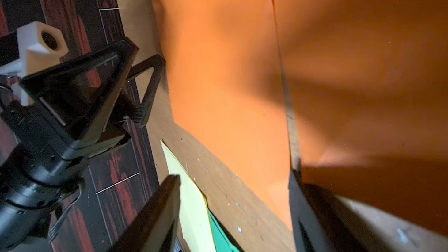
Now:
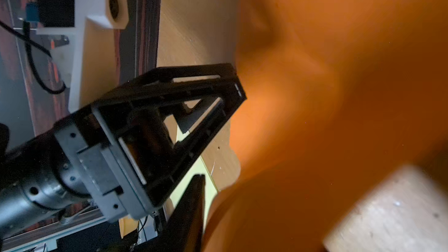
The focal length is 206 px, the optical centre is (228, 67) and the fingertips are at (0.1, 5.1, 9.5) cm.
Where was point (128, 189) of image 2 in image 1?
[54, 134]
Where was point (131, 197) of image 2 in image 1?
[57, 139]
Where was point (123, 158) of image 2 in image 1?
[45, 110]
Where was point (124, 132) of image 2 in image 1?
[43, 93]
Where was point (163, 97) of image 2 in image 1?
[70, 65]
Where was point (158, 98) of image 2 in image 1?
[67, 66]
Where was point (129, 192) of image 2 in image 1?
[55, 136]
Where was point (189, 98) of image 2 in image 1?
[92, 61]
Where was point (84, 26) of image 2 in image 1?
[26, 55]
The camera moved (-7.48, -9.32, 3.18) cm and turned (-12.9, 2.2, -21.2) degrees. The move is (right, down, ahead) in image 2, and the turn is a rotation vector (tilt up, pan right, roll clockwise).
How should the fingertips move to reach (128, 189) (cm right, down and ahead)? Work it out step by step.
In image 1: (54, 134)
Lens distortion: small
With the camera's turn undone = (54, 134) rotated by (12.9, -2.2, 21.2) degrees = (38, 19)
Parallax in y = 19 - 189 = -170 px
Pixels from centre = 19 - 67 = -48 px
Depth = (focal length * move down - pixels from centre * move ahead) / parallax = (206 * (-9.32) - (-48) * 3.18) / (-170) = (-1919.92 - (-152.64)) / (-170) = -1767.28 / (-170) = 10.4 cm
Right of the camera: about -5.1 cm
Down from the camera: about 5.7 cm
From the fingertips = (right, down, depth) - fingertips = (-5.1, 5.7, 10.4) - (0.1, 5.1, 9.5) = (-5.2, 0.6, 0.9) cm
Would the fingertips close on that exact spot? no
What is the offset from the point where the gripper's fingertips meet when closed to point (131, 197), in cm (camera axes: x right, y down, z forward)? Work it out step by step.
In image 1: (57, 139)
Lens distortion: small
With the camera's turn undone = (57, 139) rotated by (12.9, -2.2, 21.2) degrees = (40, 25)
Parallax in y = 25 - 197 = -172 px
Pixels from centre = 25 - 67 = -42 px
Depth = (focal length * move down - pixels from centre * move ahead) / parallax = (206 * (-9.32) - (-42) * 3.18) / (-172) = (-1919.92 - (-133.56)) / (-172) = -1786.36 / (-172) = 10.4 cm
Right of the camera: about -4.9 cm
Down from the camera: about 6.1 cm
From the fingertips = (right, down, depth) - fingertips = (-4.9, 6.1, 10.4) - (0.1, 5.1, 9.5) = (-5.0, 1.0, 0.9) cm
Would the fingertips close on that exact spot? no
